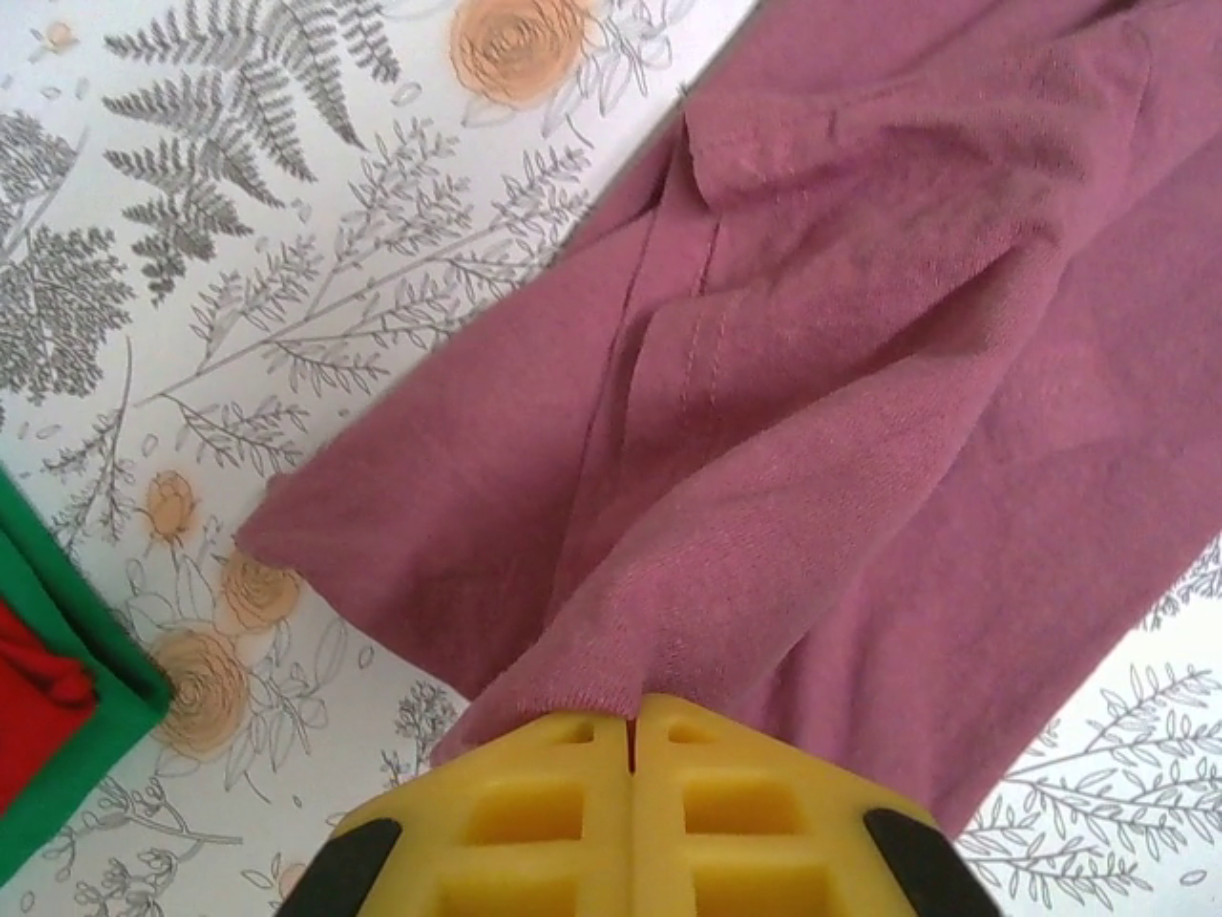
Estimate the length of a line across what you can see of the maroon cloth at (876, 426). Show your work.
Actual span ≈ 16.6 cm
Endpoints: (632, 172), (1098, 656)
Apparent span = sqrt((1098 - 632)^2 + (656 - 172)^2) = 672 px
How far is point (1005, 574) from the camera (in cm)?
17.6
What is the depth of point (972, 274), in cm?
16.5
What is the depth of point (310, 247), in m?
0.221
